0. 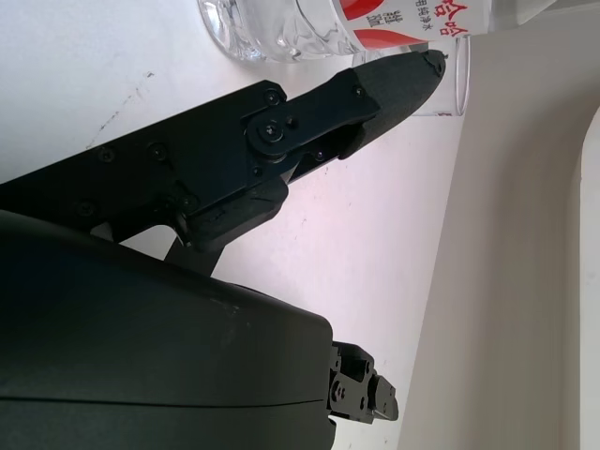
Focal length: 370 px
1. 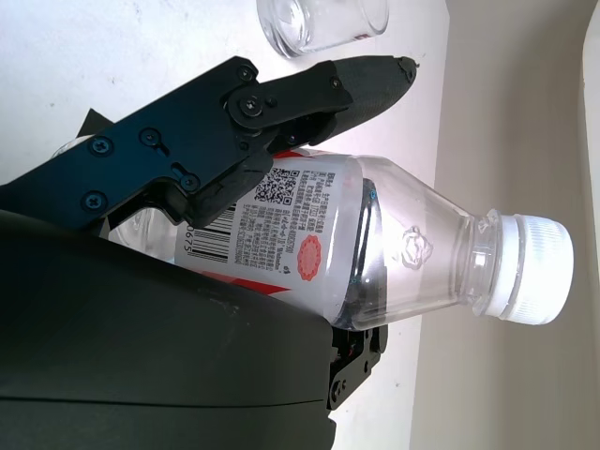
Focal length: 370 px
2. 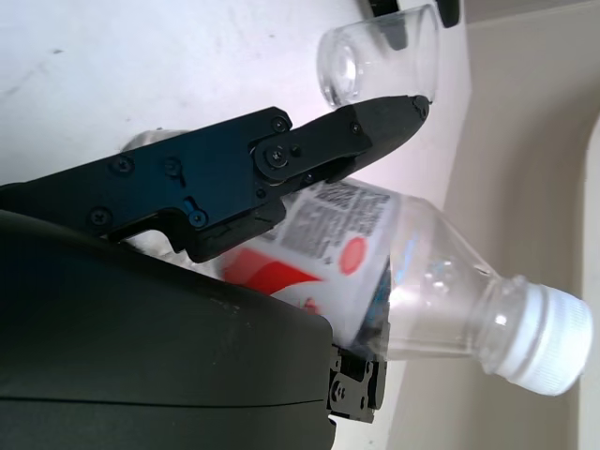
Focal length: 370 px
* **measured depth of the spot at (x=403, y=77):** 277 millimetres.
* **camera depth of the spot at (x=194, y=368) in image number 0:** 66 millimetres.
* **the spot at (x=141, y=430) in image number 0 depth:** 58 millimetres.
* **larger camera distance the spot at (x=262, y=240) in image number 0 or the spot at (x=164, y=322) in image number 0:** The spot at (x=262, y=240) in image number 0.
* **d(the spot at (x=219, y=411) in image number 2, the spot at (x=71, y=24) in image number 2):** 156 millimetres.
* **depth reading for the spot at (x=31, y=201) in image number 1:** 61 millimetres.
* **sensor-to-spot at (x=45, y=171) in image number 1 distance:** 63 millimetres.
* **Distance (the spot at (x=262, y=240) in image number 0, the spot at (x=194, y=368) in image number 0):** 164 millimetres.
